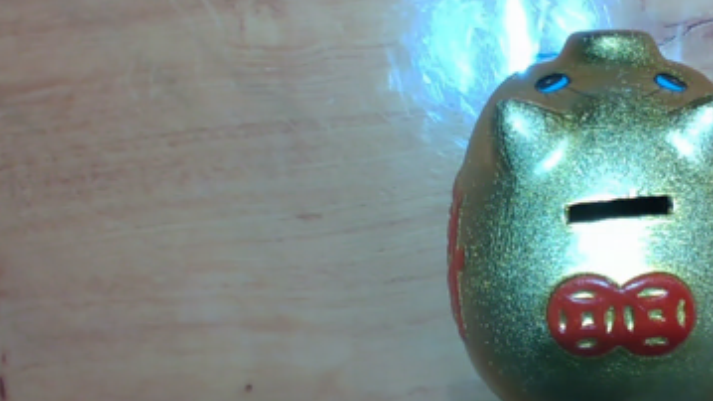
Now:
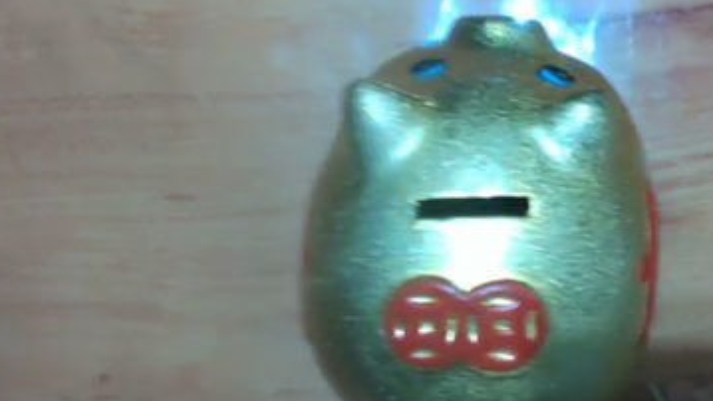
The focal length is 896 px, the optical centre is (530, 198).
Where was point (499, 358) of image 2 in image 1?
[654, 343]
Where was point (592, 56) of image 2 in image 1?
[682, 59]
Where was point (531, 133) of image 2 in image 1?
[665, 138]
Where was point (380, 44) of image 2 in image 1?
[481, 62]
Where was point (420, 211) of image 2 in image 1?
[570, 215]
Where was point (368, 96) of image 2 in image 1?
[513, 113]
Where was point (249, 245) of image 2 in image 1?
[373, 256]
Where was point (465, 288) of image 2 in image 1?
[619, 283]
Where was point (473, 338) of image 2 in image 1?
[630, 327]
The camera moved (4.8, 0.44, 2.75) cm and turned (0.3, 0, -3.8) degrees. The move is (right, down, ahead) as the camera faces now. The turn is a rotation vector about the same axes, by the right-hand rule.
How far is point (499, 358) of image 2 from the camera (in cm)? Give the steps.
Match in image 1: (654, 343)
Lens distortion: small
With the camera's turn undone = (654, 343) rotated by (-0.3, 0, 3.8) degrees = (644, 356)
Disparity in x = 644 − 499 = 145 px
Pixels from centre = 644 − 530 = 114 px
Depth = (focal length × move right − pixels from centre × move ahead) ÷ disparity = (896 × 4.8 − 114 × 2.75) ÷ 145 = (4300.8 − 313.5) ÷ 145 = 3987.3 ÷ 145 = 27.5 cm
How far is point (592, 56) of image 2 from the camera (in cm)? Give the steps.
Match in image 1: (682, 59)
Lens distortion: small
With the camera's turn undone = (682, 59) rotated by (-0.3, 0, 3.8) degrees = (691, 74)
Disparity in x = 691 − 592 = 99 px
Pixels from centre = 691 − 530 = 161 px
Depth = (focal length × move right − pixels from centre × move ahead) ÷ disparity = (896 × 4.8 − 161 × 2.75) ÷ 99 = (4300.8 − 442.75) ÷ 99 = 3858.05 ÷ 99 = 39.0 cm
